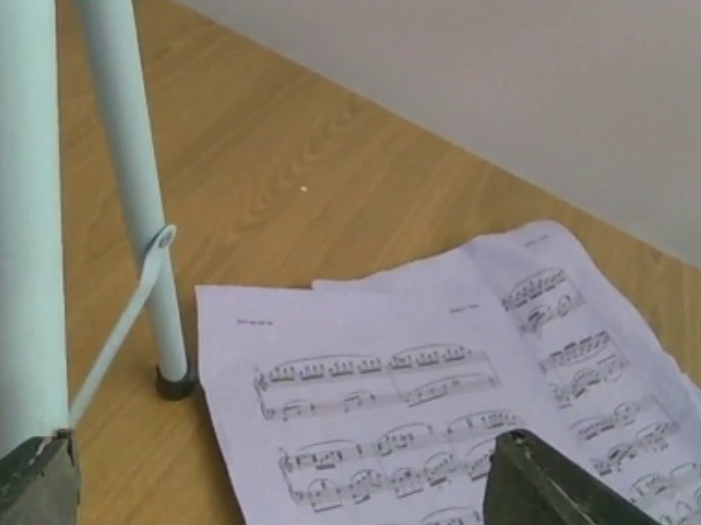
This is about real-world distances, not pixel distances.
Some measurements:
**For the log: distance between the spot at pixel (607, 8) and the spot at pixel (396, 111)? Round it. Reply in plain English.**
From the spot at pixel (607, 8) to the spot at pixel (396, 111) it is 8 inches.

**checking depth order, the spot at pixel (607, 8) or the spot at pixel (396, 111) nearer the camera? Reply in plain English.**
Between the spot at pixel (607, 8) and the spot at pixel (396, 111), the one closer to the camera is the spot at pixel (607, 8).

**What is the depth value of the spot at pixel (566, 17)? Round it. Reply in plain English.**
The range from the camera to the spot at pixel (566, 17) is 24 inches.

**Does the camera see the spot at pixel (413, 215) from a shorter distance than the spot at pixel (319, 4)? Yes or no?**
Yes.

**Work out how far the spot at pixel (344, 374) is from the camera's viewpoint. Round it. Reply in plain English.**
From the lens, the spot at pixel (344, 374) is about 16 inches away.

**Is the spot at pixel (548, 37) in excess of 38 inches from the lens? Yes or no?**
No.

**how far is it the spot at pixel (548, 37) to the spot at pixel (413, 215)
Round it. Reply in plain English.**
Taking depth into account, the spot at pixel (548, 37) and the spot at pixel (413, 215) are 8 inches apart.

